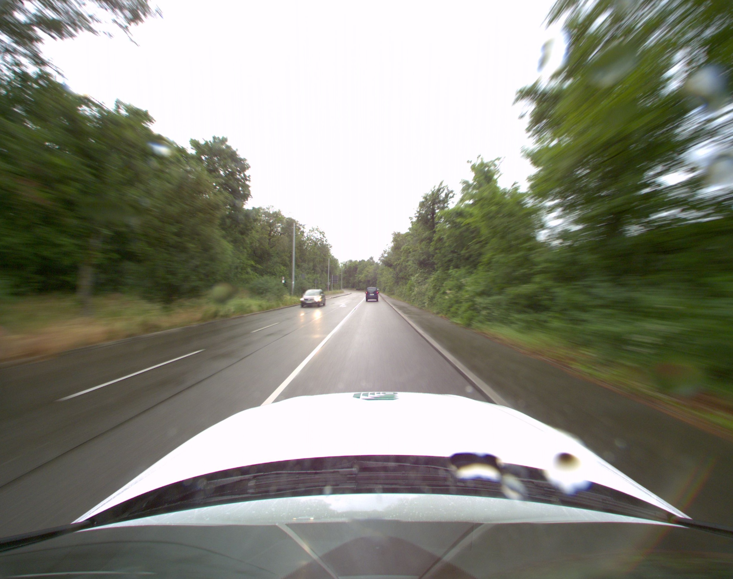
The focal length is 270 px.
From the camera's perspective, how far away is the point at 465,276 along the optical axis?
1323 cm

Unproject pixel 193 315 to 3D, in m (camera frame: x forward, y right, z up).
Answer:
(11.91, -7.73, -1.20)

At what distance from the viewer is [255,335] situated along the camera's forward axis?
905cm

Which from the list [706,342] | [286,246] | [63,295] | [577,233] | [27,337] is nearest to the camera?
[706,342]

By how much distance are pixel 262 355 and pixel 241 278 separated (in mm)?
34466

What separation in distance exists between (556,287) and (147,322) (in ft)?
41.1

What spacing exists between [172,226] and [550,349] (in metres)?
14.0

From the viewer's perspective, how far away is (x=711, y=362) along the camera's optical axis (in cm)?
345

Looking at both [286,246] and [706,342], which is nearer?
[706,342]

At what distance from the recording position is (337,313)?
55.8 ft

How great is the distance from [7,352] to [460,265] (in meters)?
15.1

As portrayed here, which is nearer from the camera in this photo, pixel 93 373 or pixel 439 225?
pixel 93 373

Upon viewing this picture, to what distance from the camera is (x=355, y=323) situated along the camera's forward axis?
40.3 ft

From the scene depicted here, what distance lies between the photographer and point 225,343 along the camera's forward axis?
7.77 metres

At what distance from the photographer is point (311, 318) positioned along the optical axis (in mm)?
14317

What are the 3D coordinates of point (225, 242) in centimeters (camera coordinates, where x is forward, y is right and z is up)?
(1375, -731, 224)

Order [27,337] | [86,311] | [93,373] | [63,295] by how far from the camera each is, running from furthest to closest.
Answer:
[63,295], [86,311], [93,373], [27,337]

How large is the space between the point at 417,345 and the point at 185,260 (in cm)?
1163

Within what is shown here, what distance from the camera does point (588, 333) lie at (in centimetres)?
587

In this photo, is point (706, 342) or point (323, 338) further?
point (323, 338)

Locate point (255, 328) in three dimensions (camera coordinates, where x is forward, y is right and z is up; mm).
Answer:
(10762, -4557, -1569)

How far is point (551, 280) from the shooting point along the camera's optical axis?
8082 millimetres

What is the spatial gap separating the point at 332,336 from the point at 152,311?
7.34 meters
